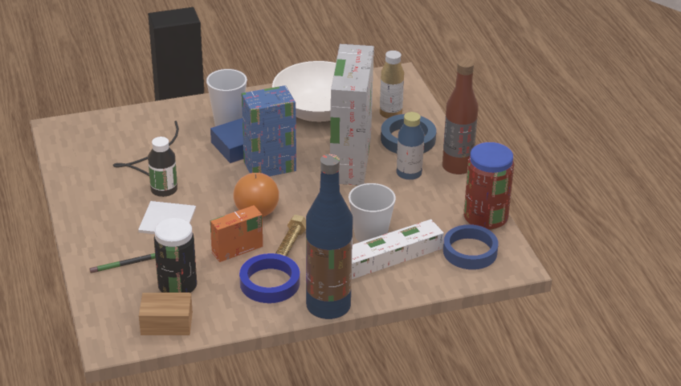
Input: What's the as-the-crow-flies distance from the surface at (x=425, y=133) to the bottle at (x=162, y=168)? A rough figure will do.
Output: 2 ft
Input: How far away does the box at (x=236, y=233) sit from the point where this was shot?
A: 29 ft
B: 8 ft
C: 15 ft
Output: B: 8 ft
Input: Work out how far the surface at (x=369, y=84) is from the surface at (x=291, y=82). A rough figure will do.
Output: 1 ft
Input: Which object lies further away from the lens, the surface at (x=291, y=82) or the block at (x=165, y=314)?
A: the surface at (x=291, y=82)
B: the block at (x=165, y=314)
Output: A: the surface at (x=291, y=82)
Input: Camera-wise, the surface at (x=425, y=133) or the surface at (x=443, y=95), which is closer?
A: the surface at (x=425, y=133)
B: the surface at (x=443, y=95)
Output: A: the surface at (x=425, y=133)
